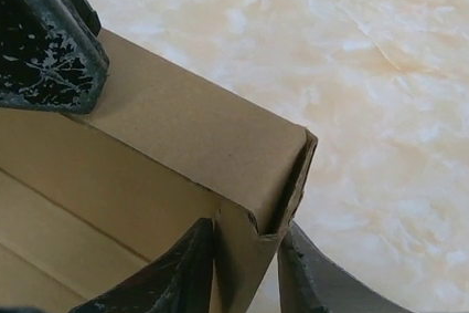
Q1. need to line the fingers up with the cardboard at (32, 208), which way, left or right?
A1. Left

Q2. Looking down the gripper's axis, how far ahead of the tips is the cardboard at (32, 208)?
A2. 1.7 in

